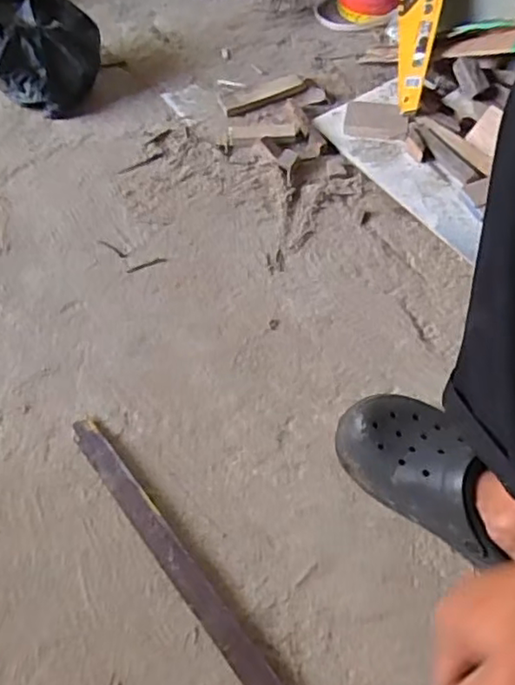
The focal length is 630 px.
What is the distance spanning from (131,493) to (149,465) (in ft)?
0.13

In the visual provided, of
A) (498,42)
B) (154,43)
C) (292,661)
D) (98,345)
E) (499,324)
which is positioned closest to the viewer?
(499,324)

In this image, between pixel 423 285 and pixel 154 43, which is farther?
pixel 154 43

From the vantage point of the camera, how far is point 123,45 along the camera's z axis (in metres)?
1.13

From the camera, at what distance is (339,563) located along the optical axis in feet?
2.17

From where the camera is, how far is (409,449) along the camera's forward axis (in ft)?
2.12

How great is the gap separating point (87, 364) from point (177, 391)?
0.418 ft

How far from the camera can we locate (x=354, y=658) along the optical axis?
0.62 metres

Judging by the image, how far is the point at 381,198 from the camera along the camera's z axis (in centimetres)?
90.7

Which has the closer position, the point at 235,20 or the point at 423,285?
the point at 423,285

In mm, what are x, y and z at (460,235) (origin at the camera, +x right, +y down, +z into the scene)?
(279, -147, 862)

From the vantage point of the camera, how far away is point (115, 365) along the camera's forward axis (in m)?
0.80

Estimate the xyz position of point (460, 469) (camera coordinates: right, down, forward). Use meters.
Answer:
(0.193, 0.120, 0.607)

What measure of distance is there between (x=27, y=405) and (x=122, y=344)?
13.7 cm

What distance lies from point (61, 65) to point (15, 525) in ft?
2.33

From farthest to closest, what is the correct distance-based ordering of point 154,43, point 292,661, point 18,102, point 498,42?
point 154,43 > point 18,102 > point 498,42 > point 292,661

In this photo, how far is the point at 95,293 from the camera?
854mm

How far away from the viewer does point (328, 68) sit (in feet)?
3.48

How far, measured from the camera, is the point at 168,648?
632 mm

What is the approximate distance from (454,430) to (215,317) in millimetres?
328

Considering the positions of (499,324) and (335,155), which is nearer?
(499,324)

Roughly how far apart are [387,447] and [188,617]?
26.3cm

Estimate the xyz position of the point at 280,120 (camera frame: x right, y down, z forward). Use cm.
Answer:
(3.6, -35.7, 99.8)
